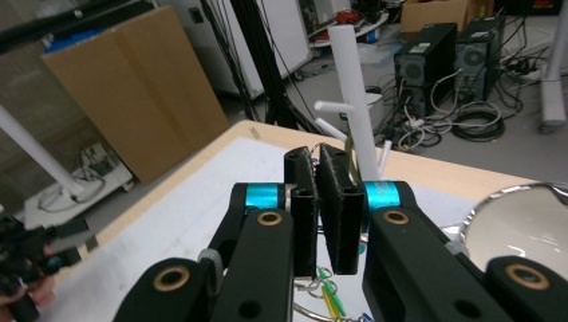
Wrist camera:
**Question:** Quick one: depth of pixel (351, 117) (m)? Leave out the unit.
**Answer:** 0.266

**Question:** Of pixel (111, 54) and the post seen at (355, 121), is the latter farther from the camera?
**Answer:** No

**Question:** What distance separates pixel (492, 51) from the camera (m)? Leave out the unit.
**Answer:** 1.375

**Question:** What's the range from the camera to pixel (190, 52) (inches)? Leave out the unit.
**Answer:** 74.3

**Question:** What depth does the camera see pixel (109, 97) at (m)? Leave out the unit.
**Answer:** 1.643

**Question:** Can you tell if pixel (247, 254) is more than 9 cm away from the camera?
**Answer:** No

